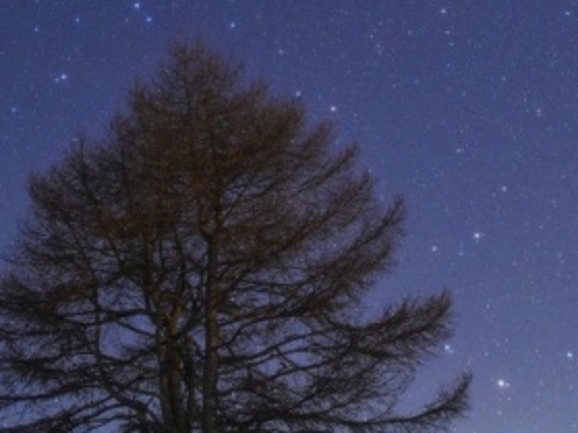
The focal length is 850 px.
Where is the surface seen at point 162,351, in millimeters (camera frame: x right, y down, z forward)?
(-2191, 2289, 14709)

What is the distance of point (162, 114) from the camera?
1527 centimetres

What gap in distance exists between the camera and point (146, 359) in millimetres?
14519

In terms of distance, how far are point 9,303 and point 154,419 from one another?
306 cm

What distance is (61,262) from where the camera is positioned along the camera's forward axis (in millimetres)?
14223

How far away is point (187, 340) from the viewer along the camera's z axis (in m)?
14.9

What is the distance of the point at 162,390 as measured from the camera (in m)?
14.5

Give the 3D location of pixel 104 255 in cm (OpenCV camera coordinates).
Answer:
(-316, 68, 1440)

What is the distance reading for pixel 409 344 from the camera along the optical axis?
47.3 ft

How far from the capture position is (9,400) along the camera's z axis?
45.7 ft

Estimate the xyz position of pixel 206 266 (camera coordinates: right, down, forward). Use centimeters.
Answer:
(-148, 87, 1497)

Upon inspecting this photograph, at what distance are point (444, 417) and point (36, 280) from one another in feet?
23.0

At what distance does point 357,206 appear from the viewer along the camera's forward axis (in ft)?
49.8

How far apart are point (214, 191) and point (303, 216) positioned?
162 cm

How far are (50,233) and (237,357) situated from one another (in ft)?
12.4

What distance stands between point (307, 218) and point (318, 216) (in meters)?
0.19

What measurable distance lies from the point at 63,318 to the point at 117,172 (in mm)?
2565

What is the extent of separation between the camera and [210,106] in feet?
50.6
